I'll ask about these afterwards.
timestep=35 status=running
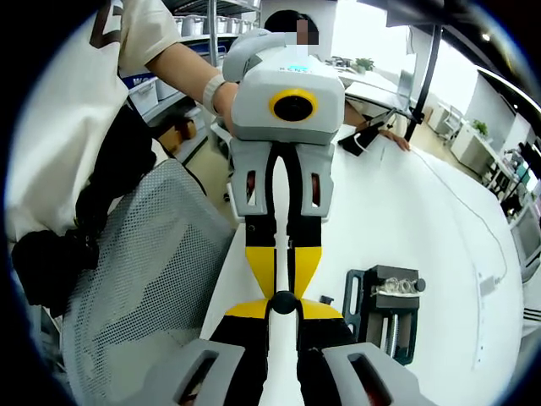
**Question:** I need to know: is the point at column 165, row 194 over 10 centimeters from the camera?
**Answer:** yes

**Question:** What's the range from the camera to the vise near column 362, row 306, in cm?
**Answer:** It's 20.9 centimeters away.

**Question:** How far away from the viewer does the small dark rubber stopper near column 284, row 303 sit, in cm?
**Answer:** I'd say 11.4 centimeters.

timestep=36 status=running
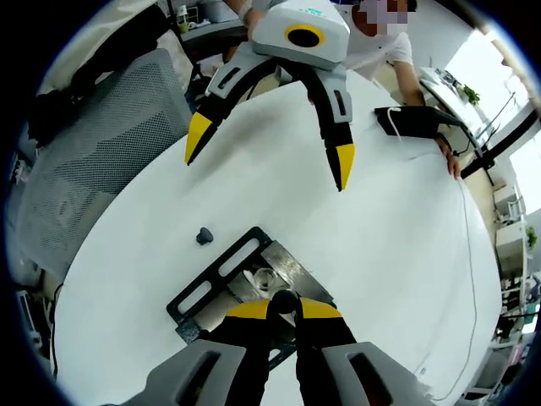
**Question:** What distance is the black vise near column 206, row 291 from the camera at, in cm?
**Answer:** 17.5 centimeters.

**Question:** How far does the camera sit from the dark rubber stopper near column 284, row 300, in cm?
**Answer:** Approximately 11.7 centimeters.

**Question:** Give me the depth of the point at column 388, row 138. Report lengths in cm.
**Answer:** Approximately 29.0 centimeters.

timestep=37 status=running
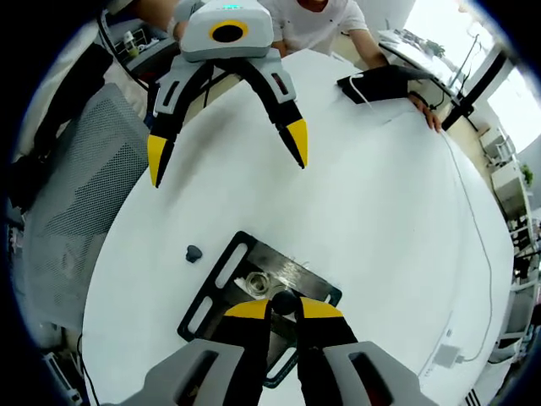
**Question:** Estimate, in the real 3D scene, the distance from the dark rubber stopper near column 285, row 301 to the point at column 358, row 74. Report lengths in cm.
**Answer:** Estimated: 35.0 centimeters.

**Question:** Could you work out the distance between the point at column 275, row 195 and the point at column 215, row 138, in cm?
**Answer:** About 12.7 centimeters.

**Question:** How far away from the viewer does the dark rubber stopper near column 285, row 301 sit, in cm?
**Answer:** Somewhere near 11.6 centimeters.

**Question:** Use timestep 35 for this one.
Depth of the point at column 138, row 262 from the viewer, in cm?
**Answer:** About 16.6 centimeters from the camera.

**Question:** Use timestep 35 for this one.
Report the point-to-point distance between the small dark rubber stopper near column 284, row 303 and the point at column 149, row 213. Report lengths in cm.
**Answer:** Close to 18.9 centimeters.

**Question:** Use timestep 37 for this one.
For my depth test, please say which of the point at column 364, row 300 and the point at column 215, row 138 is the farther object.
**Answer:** The point at column 215, row 138 is the farther one.

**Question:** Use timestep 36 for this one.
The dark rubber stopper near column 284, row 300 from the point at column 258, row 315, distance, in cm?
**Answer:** Around 4.1 centimeters, point to point.

